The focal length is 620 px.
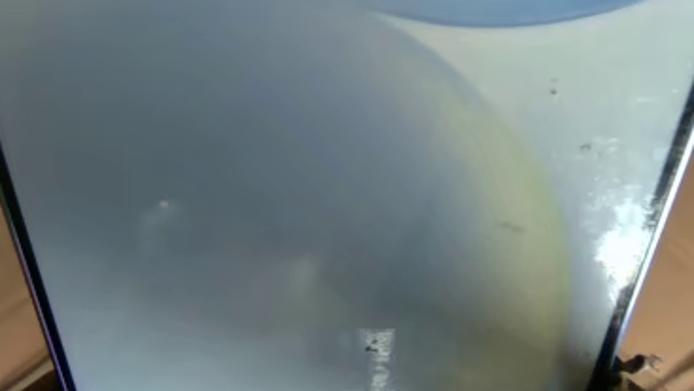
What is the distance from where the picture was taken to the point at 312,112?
2.39 inches

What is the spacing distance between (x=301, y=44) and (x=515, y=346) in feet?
0.157

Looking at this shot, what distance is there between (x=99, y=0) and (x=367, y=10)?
0.024 metres

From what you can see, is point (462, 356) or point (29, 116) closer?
point (29, 116)

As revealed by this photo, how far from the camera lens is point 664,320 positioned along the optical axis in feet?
2.726

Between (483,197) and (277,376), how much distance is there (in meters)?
0.036

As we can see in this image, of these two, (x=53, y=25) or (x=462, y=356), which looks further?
(x=462, y=356)

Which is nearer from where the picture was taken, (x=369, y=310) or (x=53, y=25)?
(x=53, y=25)

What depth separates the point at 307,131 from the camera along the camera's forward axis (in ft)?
0.203

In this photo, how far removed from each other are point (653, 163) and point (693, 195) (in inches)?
31.08

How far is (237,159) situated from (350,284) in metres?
0.021

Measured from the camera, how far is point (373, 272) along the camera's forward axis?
0.072 meters

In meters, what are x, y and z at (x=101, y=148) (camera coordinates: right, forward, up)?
(-0.025, 0.061, 0.005)

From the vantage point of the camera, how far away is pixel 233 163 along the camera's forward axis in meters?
0.063

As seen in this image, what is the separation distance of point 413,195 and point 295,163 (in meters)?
0.013

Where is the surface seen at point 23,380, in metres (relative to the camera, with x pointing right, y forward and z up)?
(-0.189, 0.347, -0.108)

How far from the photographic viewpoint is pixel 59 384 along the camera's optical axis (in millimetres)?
81

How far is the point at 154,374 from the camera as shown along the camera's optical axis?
0.261 feet

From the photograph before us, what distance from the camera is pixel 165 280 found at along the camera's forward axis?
0.071m

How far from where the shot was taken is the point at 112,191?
0.064 m

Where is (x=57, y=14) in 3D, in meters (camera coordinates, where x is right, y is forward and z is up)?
(-0.026, 0.054, 0.016)
